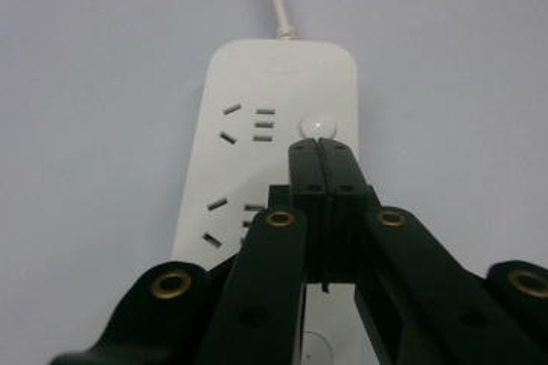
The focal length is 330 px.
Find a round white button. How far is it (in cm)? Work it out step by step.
Position in the image: (318, 123)
Opposite edges: (300, 126), (335, 126)
Span in pixels = 335 − 300 = 35 px
Physical span ≈ 1.5 cm
Depth = focal length × physical span ÷ span in pixels = 330 × 1.5 ÷ 35 = 14.1 cm
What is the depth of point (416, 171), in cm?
16.7
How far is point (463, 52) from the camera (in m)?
0.19
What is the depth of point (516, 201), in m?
0.16
